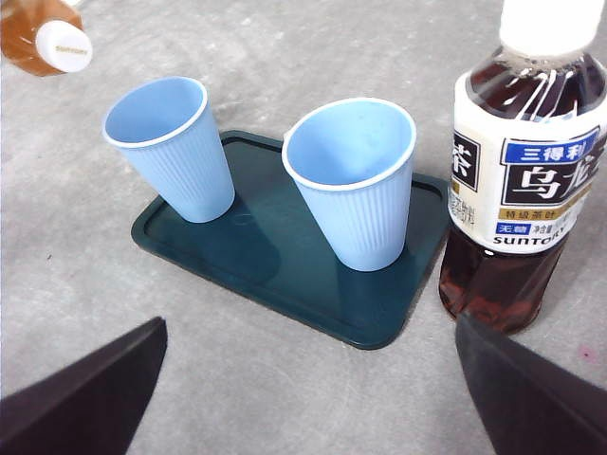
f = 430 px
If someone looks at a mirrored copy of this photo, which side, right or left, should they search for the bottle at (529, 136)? left
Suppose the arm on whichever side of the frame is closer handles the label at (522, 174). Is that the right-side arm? yes
